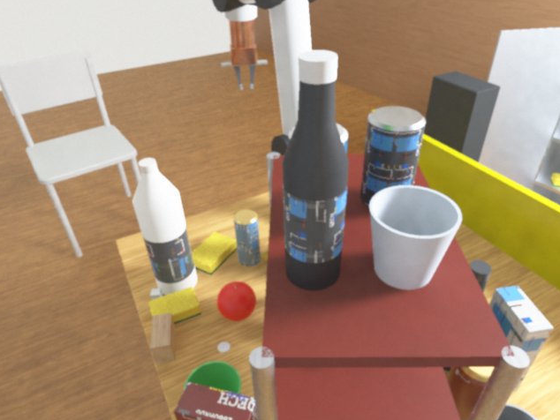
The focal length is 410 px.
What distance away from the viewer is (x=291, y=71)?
89.0cm

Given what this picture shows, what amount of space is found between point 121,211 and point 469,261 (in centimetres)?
196.1

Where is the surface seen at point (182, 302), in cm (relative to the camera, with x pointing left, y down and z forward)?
(20.1, 19.0, 84.4)

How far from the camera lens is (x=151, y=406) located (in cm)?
142.7

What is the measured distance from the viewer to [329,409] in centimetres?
49.8

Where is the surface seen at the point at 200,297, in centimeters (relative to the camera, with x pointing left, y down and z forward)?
(17.4, 19.1, 89.1)

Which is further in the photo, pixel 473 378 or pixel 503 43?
pixel 503 43

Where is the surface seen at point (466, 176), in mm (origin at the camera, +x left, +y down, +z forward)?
(-458, -81, 1007)

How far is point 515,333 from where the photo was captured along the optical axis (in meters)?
0.62

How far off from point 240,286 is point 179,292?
14.4cm

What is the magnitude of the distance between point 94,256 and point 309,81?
201.8 cm

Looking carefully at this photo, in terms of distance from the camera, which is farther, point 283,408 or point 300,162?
point 283,408

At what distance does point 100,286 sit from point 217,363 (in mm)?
1434

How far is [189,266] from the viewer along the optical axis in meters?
0.88

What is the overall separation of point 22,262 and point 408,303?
2163 mm

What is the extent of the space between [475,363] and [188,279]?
2.111 feet

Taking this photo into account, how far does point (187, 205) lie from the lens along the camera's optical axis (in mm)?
2397

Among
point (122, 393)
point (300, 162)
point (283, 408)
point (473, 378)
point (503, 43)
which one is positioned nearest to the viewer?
point (300, 162)

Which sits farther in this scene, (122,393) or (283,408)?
(122,393)

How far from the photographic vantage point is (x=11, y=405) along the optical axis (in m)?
1.45

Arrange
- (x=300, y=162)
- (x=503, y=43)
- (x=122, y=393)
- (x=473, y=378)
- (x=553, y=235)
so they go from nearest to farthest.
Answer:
(x=300, y=162), (x=473, y=378), (x=553, y=235), (x=122, y=393), (x=503, y=43)

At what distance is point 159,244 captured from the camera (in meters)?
0.81

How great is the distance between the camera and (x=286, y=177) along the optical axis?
0.36 metres
